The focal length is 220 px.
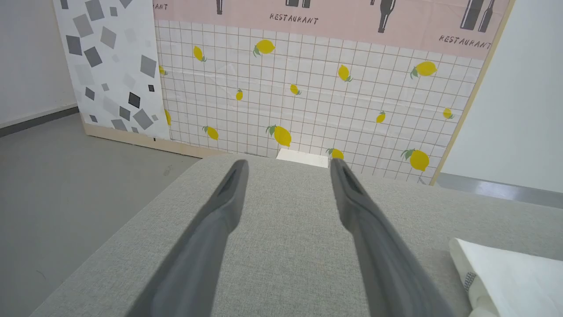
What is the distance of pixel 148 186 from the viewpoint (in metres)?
0.934

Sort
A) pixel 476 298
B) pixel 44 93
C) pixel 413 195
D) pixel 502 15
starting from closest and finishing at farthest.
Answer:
pixel 476 298 < pixel 413 195 < pixel 502 15 < pixel 44 93

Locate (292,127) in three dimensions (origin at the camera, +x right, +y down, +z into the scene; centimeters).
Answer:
(5.4, -10.1, 95.7)

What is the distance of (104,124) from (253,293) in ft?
4.483

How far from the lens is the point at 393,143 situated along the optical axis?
89.6cm

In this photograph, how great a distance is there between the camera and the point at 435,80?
770 millimetres

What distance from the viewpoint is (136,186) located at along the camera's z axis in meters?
0.929

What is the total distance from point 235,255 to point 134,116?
113.4 cm

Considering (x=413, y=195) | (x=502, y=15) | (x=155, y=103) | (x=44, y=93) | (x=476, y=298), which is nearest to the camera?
(x=476, y=298)

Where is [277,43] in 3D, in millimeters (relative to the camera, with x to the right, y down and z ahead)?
(-9, -405, 821)

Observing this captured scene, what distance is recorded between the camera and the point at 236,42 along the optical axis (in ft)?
2.776

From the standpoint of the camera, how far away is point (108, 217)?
766mm

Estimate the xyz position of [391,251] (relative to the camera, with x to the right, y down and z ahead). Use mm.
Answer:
(42, 38, 79)

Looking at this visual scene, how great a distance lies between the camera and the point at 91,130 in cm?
120.7

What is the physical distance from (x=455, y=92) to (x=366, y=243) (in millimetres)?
946

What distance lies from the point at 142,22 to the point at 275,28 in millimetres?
562

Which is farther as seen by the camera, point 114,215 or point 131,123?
point 131,123

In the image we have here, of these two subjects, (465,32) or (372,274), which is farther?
(465,32)

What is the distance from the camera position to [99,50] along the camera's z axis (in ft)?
3.161

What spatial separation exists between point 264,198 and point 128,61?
3.346 ft

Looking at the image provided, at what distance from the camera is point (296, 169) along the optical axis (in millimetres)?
443

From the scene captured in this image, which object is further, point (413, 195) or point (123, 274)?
point (413, 195)

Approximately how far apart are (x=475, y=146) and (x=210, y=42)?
1.305 m
